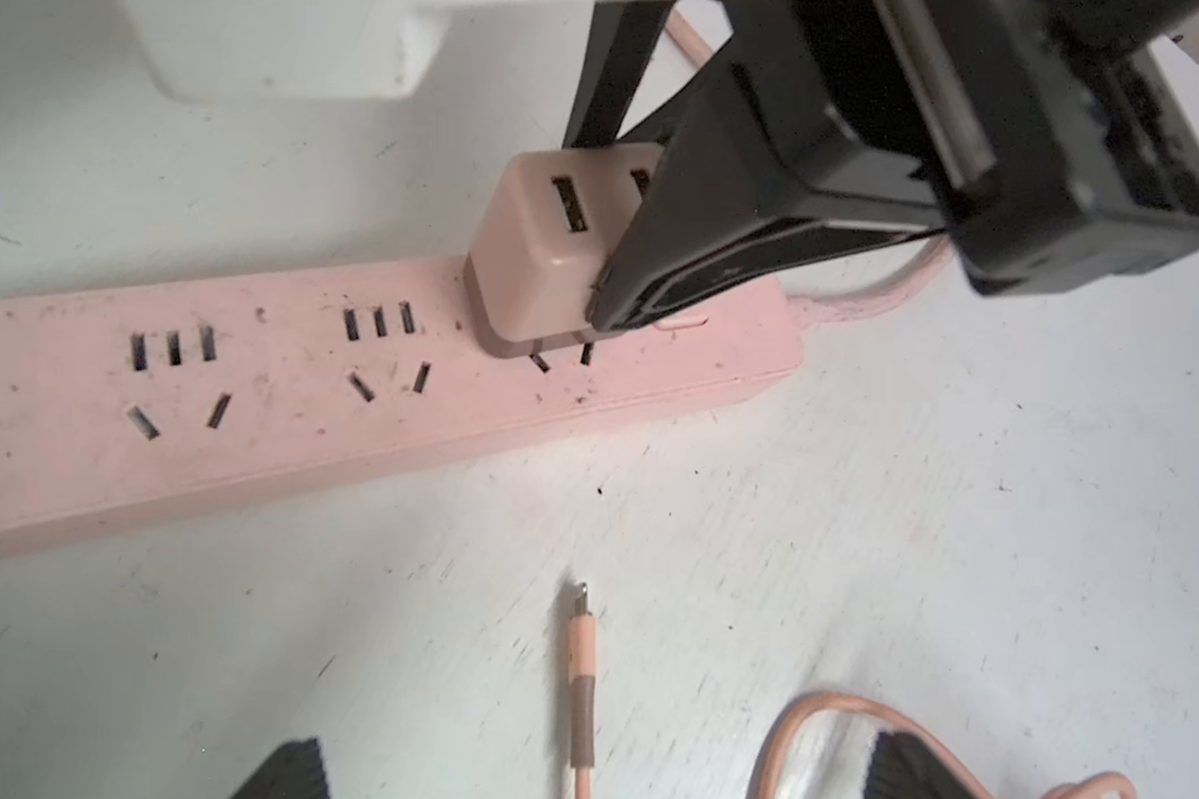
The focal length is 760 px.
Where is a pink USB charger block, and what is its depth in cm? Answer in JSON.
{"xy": [549, 254], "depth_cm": 14.5}
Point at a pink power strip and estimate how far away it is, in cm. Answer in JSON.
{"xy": [61, 441], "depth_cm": 14.5}
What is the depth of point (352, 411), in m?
0.165
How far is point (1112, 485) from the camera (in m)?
0.279
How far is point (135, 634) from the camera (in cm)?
15.9
